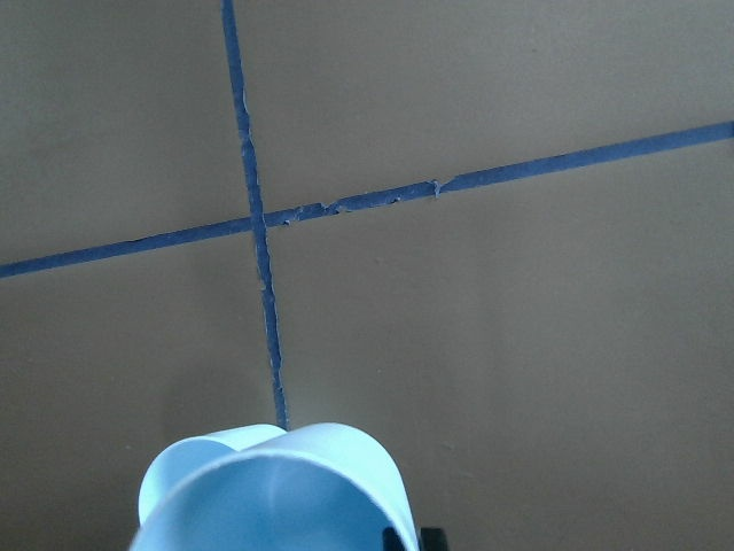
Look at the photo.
The photo places pixel column 332, row 124 at a depth of 14.4 inches.
The photo places pixel column 319, row 200 at a depth of 14.3 inches.
Of pixel column 471, row 481 and pixel column 78, row 428, the one farther from the camera is pixel column 78, row 428.
The z-distance from the camera to pixel column 328, row 232 is 14.2 inches.
Looking through the camera, pixel column 440, row 105 is about 13.8 inches away.
Straight-line distance, pixel column 471, row 481 to pixel column 328, row 232: 7.3 inches.
